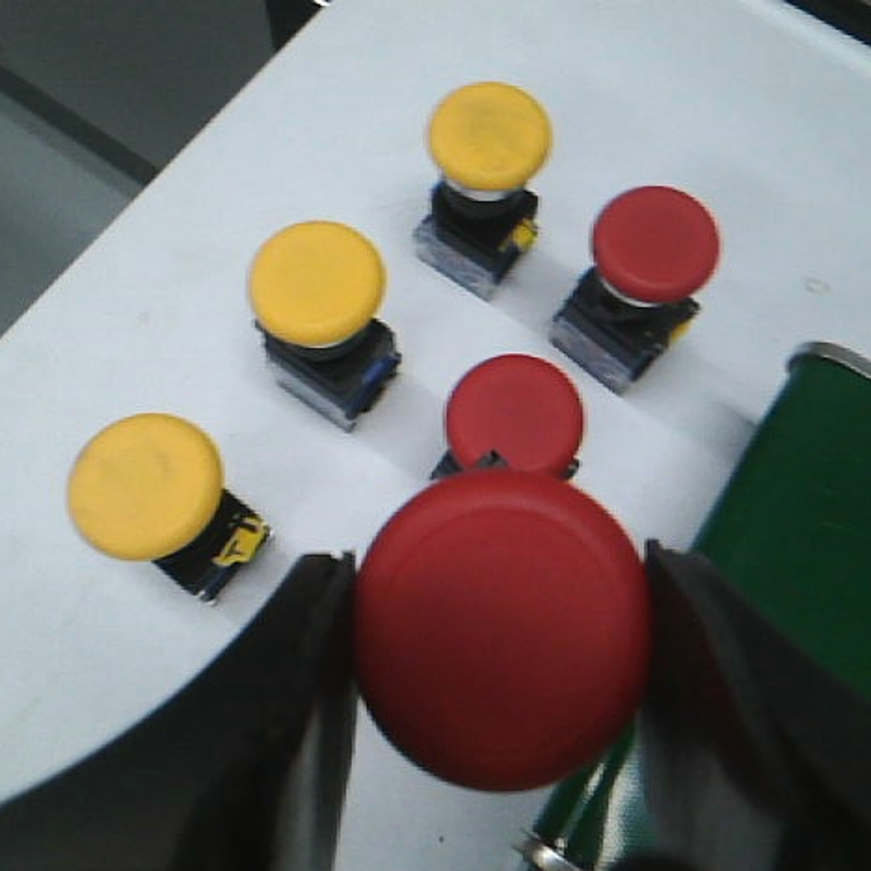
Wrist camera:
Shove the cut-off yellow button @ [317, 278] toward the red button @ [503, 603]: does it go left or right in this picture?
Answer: right
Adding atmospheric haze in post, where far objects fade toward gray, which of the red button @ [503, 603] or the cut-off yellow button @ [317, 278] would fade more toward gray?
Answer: the cut-off yellow button
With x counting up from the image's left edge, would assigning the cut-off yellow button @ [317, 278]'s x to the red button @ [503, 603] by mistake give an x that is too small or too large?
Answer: too small
